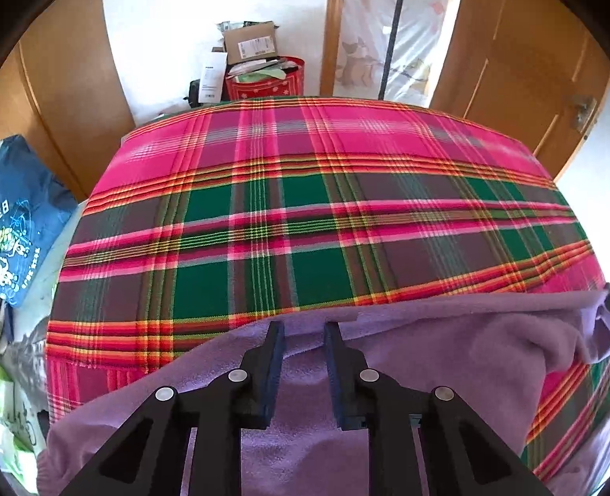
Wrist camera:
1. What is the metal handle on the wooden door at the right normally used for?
Opening and closing the door
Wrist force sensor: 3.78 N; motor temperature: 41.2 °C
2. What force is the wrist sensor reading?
The wrist force sensor reads 3.78 N.
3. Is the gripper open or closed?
The gripper is open, with a gap between its two fingers.
4. How far does the purple fleece garment near (446,349) sit from the red bin near (264,84), in metres?
About 0.890 metres.
5. If I drew a straight line from the point at (412,158) to the point at (396,98), how long would it be, in metres?
About 1.496 metres.
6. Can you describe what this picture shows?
A black two-fingered gripper is held over a purple fleece fabric lying on a surface covered with a pink, green and grey plaid cloth, with a red container of items and wooden doors in the background.
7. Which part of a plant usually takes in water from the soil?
The roots usually take in water from the soil.
